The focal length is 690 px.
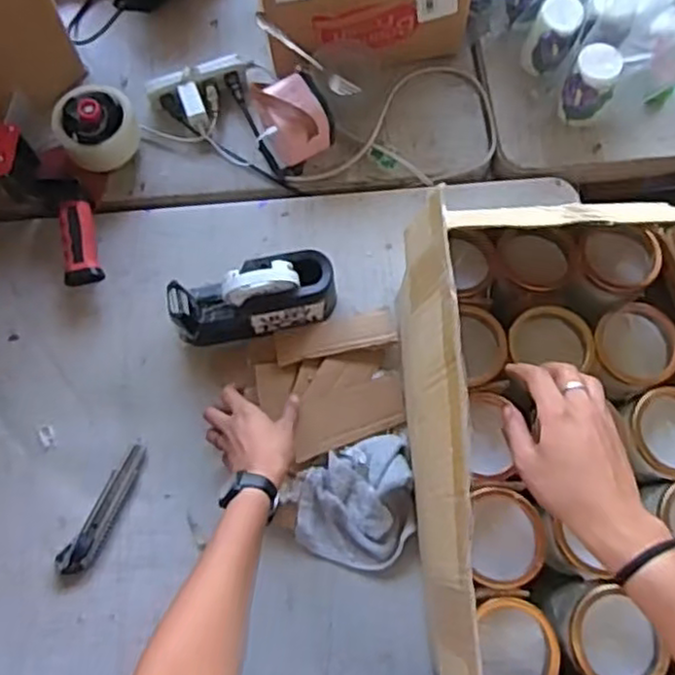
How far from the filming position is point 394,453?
2.553ft

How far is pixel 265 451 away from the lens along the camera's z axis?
0.683 m

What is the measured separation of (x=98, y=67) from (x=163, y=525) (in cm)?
63.5

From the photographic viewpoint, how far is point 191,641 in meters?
0.502

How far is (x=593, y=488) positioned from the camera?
0.498 metres

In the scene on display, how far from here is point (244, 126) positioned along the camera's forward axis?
91.7cm

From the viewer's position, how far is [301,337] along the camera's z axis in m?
0.817

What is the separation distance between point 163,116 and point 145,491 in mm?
485

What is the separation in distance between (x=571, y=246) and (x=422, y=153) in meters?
0.296

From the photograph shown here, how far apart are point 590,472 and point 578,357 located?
0.187 meters

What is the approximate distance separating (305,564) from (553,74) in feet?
2.320

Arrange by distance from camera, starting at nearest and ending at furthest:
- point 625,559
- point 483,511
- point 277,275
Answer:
point 625,559
point 483,511
point 277,275

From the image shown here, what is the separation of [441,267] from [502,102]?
47.5cm

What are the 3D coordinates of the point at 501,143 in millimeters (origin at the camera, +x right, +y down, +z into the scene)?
(221, -265, 917)

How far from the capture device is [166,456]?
2.652 feet

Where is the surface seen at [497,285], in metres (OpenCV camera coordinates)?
(0.159, -0.055, 0.693)

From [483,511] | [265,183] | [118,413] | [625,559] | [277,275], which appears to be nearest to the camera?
[625,559]

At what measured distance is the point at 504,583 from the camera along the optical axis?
2.034 ft

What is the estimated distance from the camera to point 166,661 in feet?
1.598

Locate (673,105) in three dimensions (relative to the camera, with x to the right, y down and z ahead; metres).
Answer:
(0.460, -0.321, 0.928)

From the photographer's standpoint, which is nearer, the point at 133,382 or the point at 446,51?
the point at 133,382

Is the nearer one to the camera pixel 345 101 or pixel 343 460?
pixel 343 460
